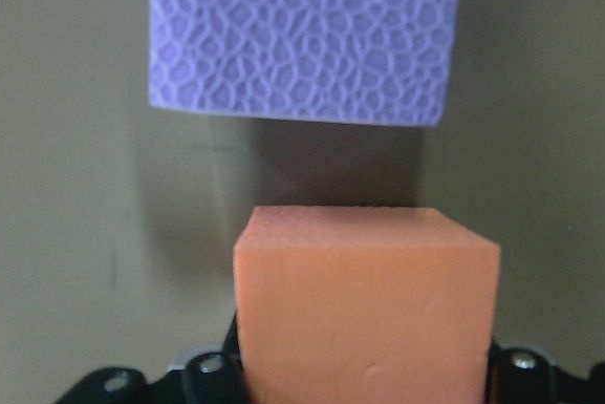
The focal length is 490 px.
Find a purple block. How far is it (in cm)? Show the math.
Pixel: (293, 33)
Endpoints: (150, 32), (453, 36)
Size in the image = sqrt((453 - 150)^2 + (36 - 32)^2) = 303 px
Actual size: about 5.9 cm
Depth = focal length * actual size / size in the image = 490 * 5.9 / 303 = 9.5 cm
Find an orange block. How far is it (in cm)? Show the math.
Pixel: (367, 302)
Endpoints: (239, 328), (491, 328)
Size in the image = 491 - 239 = 252 px
Actual size: about 5.6 cm
Depth = focal length * actual size / size in the image = 490 * 5.6 / 252 = 10.9 cm
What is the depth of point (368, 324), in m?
0.107
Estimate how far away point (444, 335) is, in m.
0.109
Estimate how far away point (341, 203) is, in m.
0.168
